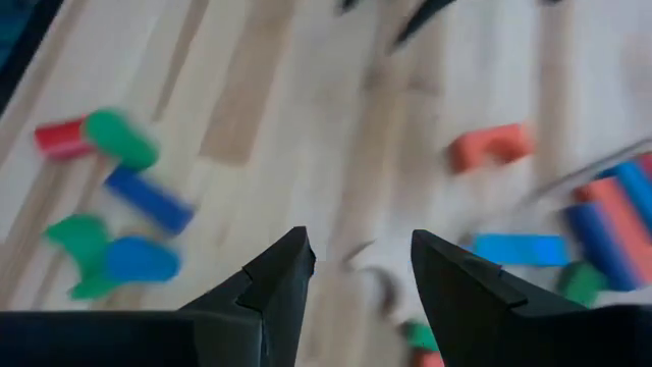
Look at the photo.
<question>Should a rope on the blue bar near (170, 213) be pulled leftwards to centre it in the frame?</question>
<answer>no</answer>
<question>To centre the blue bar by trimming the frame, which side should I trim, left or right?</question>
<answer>right</answer>
